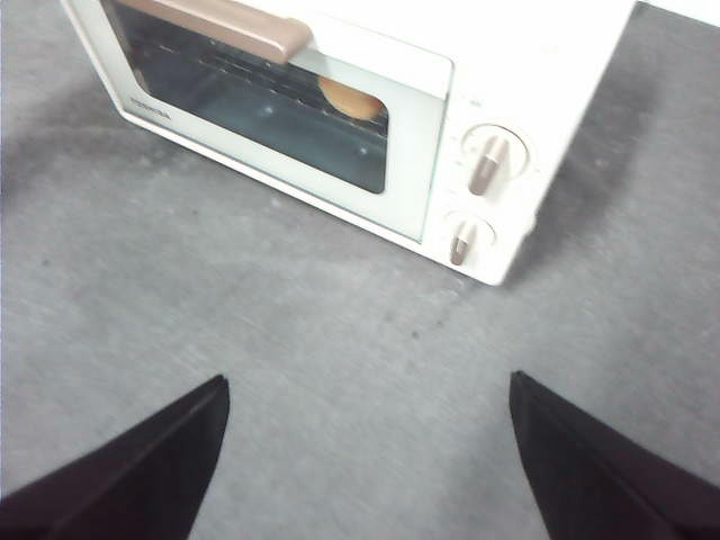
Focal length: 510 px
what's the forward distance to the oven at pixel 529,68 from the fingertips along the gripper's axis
149 mm

